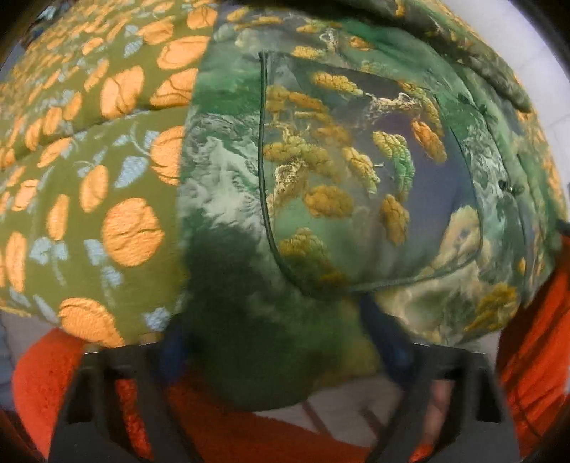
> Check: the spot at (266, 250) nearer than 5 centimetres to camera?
No.
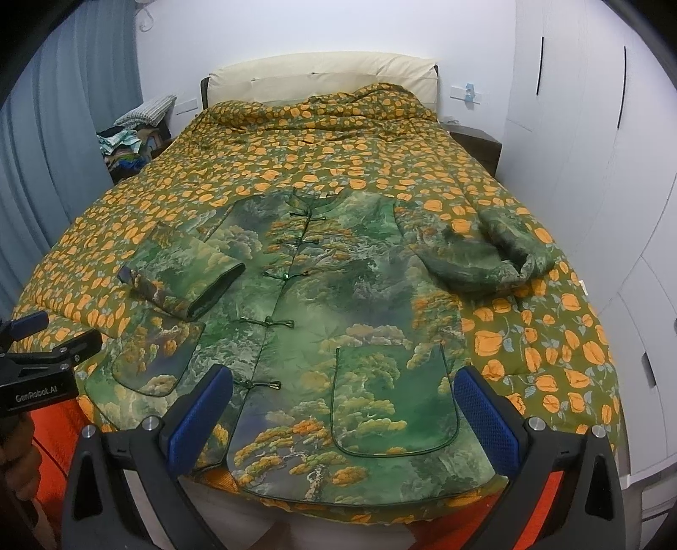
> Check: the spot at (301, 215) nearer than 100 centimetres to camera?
Yes.
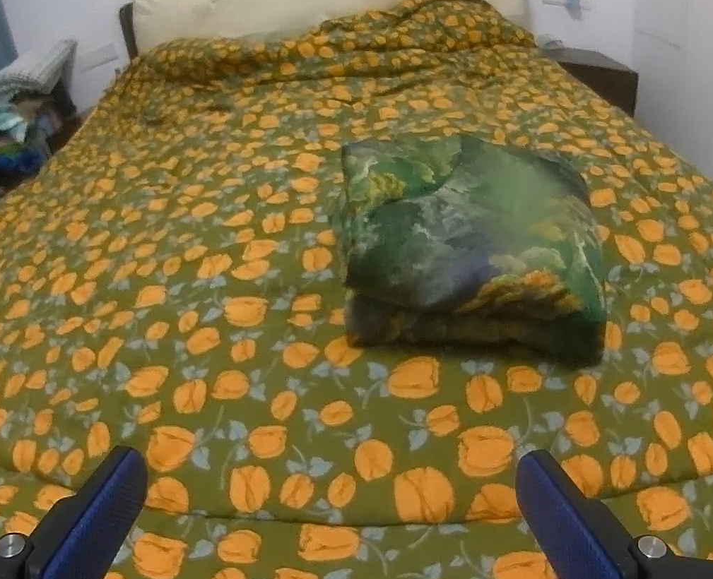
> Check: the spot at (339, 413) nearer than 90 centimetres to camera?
Yes.
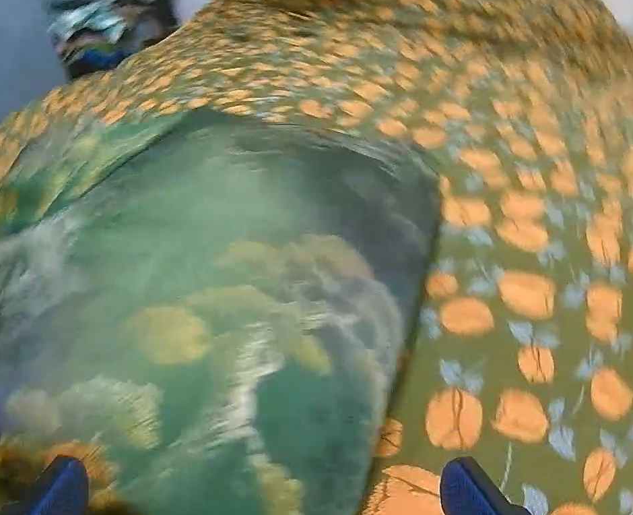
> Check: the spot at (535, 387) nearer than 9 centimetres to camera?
No.
